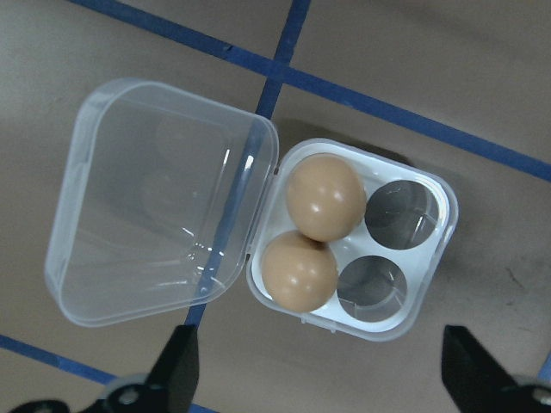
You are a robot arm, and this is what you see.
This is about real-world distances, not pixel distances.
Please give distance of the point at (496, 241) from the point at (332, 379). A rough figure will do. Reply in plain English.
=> The estimated distance from the point at (332, 379) to the point at (496, 241) is 14 centimetres.
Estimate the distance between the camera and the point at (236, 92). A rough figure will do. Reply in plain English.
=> From the lens, the point at (236, 92) is about 24 centimetres away.
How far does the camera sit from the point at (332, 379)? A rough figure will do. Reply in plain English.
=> In this image, the depth of the point at (332, 379) is roughly 27 centimetres.
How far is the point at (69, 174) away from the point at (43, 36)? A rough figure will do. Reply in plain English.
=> Straight-line distance, the point at (69, 174) to the point at (43, 36): 8 centimetres.
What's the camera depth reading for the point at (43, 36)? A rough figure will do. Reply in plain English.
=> Relative to the camera, the point at (43, 36) sits at a depth of 23 centimetres.
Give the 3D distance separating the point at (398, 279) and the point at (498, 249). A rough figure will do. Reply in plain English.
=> In the real scene, the point at (398, 279) and the point at (498, 249) are separated by 7 centimetres, point to point.
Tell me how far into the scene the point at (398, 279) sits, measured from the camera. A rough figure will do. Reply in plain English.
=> The point at (398, 279) appears at a camera distance of 23 centimetres.
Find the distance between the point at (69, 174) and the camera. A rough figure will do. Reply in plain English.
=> In camera coordinates, the point at (69, 174) has a depth of 24 centimetres.
